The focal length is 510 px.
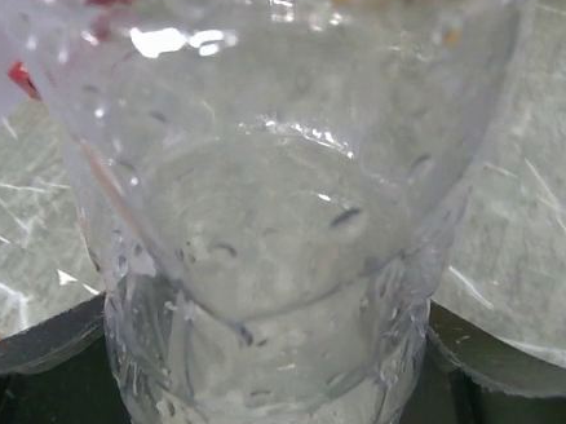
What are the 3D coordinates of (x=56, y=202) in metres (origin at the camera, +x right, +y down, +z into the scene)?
(-0.216, -0.009, 0.487)

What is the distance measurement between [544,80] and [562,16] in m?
0.075

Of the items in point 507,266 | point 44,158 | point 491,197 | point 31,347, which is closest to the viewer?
point 31,347

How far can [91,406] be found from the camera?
8.7 centimetres

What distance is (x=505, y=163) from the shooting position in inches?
13.13

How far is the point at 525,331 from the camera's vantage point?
0.268 meters

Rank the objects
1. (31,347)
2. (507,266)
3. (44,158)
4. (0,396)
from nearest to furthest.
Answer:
1. (0,396)
2. (31,347)
3. (507,266)
4. (44,158)

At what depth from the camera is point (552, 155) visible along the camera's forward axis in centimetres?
32.4

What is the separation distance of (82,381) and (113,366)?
0.041ft

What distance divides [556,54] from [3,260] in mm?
497

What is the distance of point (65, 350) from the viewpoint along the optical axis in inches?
3.27

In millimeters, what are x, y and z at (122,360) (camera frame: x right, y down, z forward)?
(-30, 28, 95)

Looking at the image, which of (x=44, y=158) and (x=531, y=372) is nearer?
(x=531, y=372)

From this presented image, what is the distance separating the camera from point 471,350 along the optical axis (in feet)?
0.267

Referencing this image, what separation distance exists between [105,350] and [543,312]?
25.0 centimetres

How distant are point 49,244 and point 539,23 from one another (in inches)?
17.87

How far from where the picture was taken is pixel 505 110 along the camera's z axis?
358 millimetres

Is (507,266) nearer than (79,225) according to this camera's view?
Yes

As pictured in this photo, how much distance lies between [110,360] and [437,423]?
0.060 metres

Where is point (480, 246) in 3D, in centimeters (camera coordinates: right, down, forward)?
(12.1, 2.1, 30.6)

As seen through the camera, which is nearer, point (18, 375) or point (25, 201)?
point (18, 375)

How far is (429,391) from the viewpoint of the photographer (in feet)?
0.275

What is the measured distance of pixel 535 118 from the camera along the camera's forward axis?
345 mm
